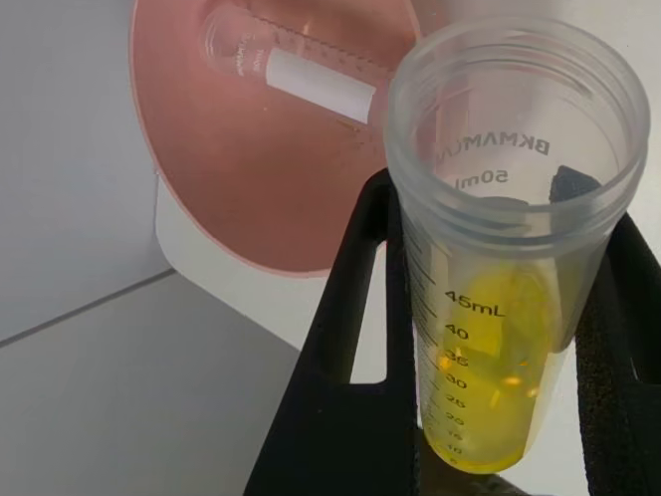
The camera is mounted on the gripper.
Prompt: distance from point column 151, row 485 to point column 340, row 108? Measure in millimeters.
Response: 428 mm

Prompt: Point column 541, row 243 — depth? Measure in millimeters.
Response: 84 mm

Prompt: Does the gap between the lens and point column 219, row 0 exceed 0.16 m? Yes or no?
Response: Yes

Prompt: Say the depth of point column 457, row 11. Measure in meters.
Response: 0.271 m

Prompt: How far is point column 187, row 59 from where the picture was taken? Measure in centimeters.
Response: 30.0 cm

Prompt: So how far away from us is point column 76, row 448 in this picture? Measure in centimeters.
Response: 47.3 cm

